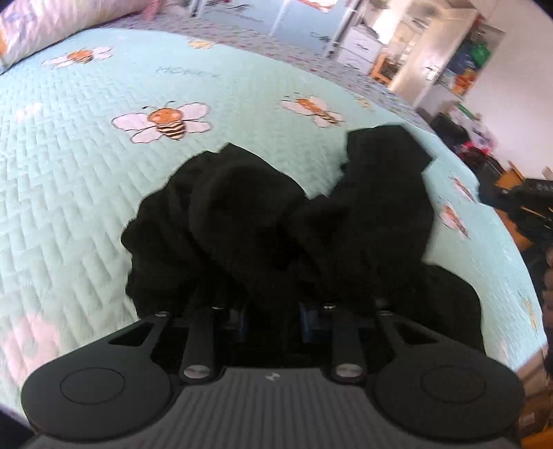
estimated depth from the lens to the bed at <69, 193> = 18.6 cm
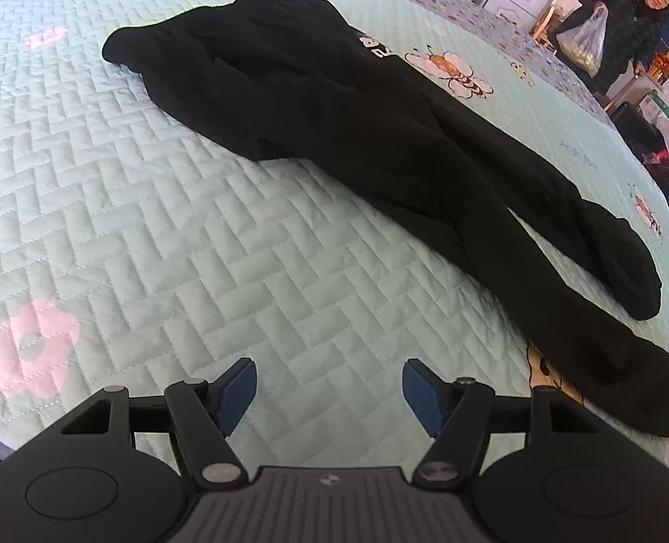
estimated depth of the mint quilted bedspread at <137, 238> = 17.5 cm
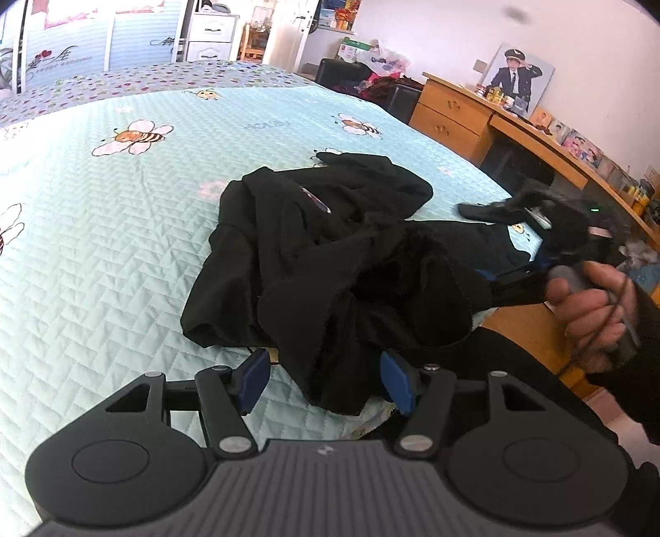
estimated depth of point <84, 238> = 25.1 cm
